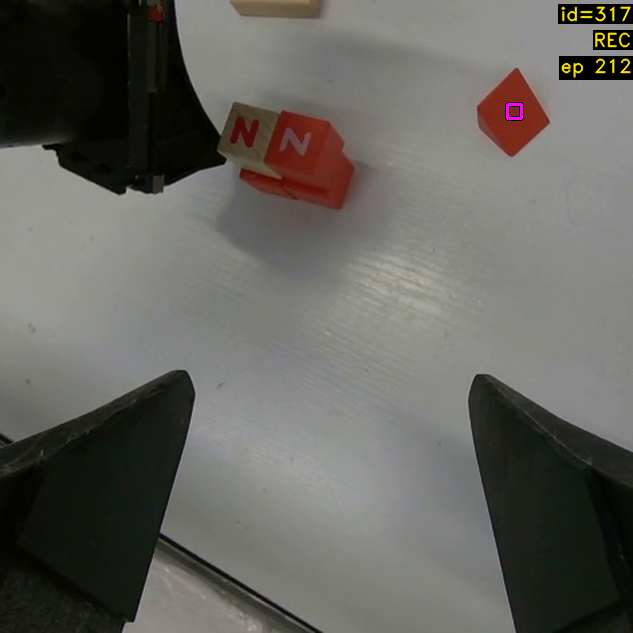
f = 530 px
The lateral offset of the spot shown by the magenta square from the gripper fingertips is 3.8 in to the right.
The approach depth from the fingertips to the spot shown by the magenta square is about 7.7 in.
